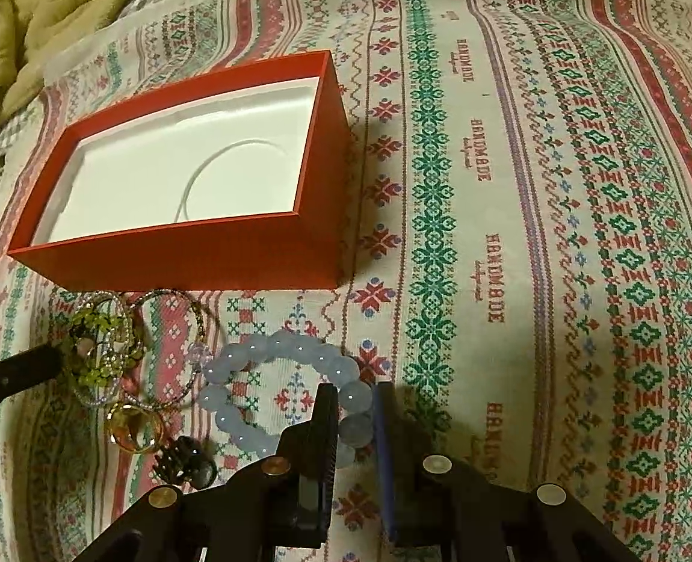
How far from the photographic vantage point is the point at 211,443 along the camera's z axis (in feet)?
0.467

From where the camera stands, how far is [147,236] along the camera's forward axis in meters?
0.120

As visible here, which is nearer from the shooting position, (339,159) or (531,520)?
(531,520)

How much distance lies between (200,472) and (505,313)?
143 millimetres

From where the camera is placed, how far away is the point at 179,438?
0.141 metres

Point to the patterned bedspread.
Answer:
(596, 237)

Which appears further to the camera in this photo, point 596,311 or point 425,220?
point 425,220

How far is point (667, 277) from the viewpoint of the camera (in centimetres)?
12.0

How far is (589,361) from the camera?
11.7 cm

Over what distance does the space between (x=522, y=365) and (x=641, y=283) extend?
6.9 cm

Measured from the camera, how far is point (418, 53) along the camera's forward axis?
0.196 meters

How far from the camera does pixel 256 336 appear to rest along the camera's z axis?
154 mm

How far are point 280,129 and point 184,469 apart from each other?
15.4cm

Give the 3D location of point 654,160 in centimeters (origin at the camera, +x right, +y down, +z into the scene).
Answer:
(16.4, -6.8, 14.0)

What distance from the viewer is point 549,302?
0.130 metres

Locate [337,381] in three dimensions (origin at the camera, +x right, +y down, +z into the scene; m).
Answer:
(-0.003, 0.038, 0.136)

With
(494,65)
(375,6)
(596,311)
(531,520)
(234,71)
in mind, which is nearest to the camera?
(531,520)

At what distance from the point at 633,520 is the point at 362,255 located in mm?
164
